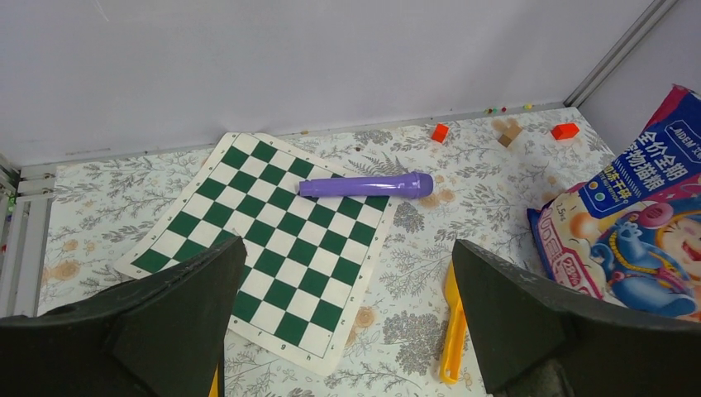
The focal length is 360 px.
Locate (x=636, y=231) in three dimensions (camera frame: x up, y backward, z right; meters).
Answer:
(-0.038, -0.453, 0.367)

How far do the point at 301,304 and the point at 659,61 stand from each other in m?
0.86

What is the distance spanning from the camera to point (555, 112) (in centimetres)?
86.3

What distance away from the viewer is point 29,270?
19.20 inches

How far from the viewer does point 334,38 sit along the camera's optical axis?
547 mm

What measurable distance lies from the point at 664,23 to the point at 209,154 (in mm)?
927

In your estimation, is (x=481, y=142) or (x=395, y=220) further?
(x=481, y=142)

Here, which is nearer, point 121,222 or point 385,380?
point 385,380

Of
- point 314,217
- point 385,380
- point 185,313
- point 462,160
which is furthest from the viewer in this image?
point 462,160

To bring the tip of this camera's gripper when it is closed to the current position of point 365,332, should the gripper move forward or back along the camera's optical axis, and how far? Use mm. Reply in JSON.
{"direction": "forward", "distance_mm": 361}

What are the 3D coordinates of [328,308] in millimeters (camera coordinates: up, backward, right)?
(-156, -519, -35)

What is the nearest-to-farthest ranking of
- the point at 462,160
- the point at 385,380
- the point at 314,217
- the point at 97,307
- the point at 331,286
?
the point at 97,307, the point at 385,380, the point at 331,286, the point at 314,217, the point at 462,160

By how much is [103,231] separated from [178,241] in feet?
0.36

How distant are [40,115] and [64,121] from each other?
27mm

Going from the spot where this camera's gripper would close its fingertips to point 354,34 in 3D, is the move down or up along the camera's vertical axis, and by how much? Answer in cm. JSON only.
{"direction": "up", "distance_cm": 28.1}

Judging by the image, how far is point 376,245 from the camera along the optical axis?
0.59 m

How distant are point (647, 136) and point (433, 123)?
37.9 centimetres

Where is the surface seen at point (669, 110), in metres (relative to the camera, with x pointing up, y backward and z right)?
(0.123, -0.470, 0.424)

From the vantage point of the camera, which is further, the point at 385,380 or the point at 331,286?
the point at 331,286

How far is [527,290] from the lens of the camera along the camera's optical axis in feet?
0.29

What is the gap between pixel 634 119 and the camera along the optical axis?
0.80 meters

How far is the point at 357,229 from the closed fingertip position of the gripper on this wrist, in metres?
0.45

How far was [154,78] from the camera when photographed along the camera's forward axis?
51.2cm

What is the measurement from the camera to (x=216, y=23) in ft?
1.55

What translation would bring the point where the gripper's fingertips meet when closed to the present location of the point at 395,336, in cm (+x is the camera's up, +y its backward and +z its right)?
(-17.6, -36.6, 6.5)

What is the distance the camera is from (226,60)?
1.711ft
